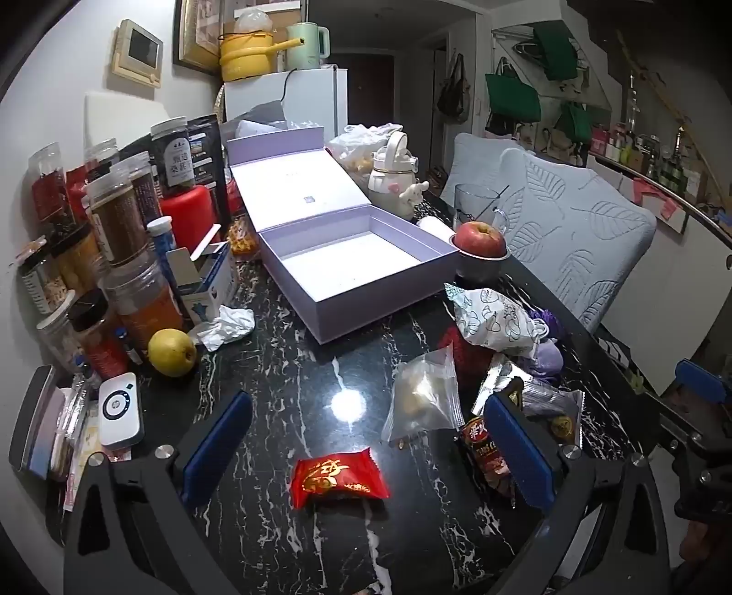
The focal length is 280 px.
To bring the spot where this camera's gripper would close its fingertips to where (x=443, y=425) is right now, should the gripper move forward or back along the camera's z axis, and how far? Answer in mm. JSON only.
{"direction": "forward", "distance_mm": 67}

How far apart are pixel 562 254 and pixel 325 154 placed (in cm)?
55.9

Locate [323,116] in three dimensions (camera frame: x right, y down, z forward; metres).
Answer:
(-0.169, -0.791, 0.943)

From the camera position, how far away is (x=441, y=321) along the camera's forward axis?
34.2cm

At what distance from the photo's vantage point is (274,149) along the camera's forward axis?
51.6cm

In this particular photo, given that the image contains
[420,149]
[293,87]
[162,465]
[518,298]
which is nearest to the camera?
[162,465]

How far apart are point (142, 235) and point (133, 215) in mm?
29

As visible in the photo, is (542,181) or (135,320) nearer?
(135,320)

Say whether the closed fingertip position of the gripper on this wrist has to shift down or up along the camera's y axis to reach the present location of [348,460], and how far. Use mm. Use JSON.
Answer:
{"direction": "down", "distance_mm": 72}

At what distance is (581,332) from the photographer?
1.047 feet

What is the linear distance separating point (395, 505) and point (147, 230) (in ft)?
1.247

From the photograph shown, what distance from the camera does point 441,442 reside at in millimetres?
219

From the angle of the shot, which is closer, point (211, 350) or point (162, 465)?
point (162, 465)

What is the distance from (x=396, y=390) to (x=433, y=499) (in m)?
0.103

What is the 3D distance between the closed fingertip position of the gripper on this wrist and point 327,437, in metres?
0.125

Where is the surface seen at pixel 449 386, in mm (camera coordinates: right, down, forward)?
(68, 62, 215)

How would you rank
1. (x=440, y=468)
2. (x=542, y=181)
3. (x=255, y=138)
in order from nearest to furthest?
(x=440, y=468)
(x=255, y=138)
(x=542, y=181)

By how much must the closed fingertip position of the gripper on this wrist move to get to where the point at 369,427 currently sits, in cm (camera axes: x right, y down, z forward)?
(0.4, 6.8, 10.2)

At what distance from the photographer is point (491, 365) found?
237 millimetres

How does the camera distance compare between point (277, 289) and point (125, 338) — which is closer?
point (125, 338)

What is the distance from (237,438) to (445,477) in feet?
0.581

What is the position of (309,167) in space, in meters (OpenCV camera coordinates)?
(-0.114, -0.295, 0.522)

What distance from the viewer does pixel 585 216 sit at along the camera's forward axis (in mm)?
424

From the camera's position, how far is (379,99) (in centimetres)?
305.5

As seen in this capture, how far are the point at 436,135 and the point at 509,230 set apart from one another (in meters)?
2.711

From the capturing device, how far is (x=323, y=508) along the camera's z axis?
0.571 ft

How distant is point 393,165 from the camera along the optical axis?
0.479 metres
